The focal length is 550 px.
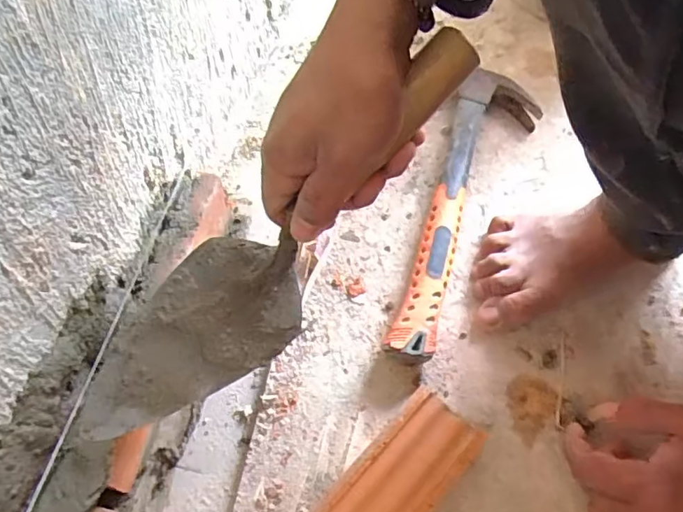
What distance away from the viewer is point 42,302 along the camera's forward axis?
0.292 m

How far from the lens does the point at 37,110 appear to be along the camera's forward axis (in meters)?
0.252

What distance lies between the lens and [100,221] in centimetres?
33.0

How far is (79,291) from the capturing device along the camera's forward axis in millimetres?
324

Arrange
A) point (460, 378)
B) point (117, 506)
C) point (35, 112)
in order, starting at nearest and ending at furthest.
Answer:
point (35, 112) < point (117, 506) < point (460, 378)

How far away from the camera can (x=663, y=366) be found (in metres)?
0.441

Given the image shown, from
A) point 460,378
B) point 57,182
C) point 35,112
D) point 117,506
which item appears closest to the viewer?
point 35,112

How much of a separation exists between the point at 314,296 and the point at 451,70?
22.2 centimetres

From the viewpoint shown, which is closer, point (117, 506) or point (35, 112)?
point (35, 112)

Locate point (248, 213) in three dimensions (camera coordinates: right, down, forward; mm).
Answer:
(-84, -38, 501)

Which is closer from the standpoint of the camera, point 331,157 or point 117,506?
point 331,157

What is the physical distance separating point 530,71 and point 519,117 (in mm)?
73

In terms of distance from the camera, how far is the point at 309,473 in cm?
39.0

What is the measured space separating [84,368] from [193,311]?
2.87 inches

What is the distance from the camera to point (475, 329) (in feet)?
1.453

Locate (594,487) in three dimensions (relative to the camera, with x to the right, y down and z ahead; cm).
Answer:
(16.0, 14.7, 35.0)

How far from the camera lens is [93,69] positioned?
0.941 ft

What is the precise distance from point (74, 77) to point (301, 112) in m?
0.113

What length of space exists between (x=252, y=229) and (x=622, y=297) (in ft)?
1.054

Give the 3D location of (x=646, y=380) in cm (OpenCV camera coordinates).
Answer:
(24.0, 9.8, 43.6)

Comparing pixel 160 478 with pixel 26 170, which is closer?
pixel 26 170

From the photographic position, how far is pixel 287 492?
1.254 feet

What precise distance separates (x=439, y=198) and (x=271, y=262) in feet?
0.616
